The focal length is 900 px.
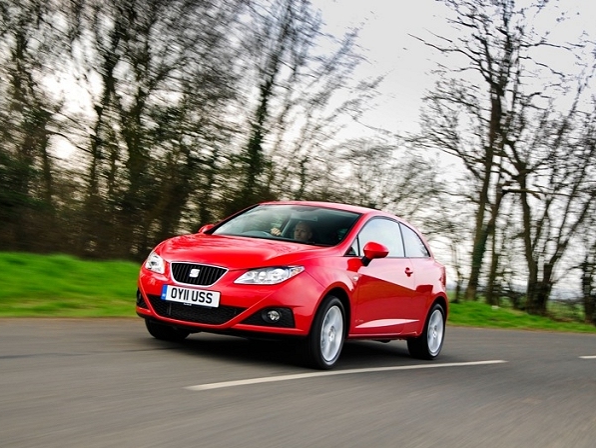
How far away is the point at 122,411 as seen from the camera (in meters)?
5.36

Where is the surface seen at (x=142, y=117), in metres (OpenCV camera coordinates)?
(-3.28, -2.24, 19.00)

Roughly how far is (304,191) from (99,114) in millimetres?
6078

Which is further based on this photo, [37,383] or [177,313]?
[177,313]

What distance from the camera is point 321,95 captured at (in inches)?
880

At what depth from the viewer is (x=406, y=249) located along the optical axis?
34.9 feet

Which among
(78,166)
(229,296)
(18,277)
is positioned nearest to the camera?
(229,296)

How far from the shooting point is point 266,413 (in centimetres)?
588

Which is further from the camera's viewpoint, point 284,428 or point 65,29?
point 65,29

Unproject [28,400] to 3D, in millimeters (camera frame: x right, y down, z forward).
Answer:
(-1610, 1052, 5392)

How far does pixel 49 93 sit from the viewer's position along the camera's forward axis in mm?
17606

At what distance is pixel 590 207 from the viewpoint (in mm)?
30820

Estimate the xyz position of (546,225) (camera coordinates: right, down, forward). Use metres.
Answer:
(8.80, 0.05, 32.03)

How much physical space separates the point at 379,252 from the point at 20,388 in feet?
13.7

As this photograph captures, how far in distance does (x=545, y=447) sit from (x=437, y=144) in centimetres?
2494

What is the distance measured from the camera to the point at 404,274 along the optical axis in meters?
10.2

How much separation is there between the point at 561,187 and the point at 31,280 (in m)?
21.3

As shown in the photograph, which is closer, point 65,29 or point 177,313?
point 177,313

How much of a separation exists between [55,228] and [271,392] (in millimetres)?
11534

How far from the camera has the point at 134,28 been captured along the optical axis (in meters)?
18.8

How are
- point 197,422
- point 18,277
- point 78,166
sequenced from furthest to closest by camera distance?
1. point 78,166
2. point 18,277
3. point 197,422

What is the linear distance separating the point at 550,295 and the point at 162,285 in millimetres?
26623

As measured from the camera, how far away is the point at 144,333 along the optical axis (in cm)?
982
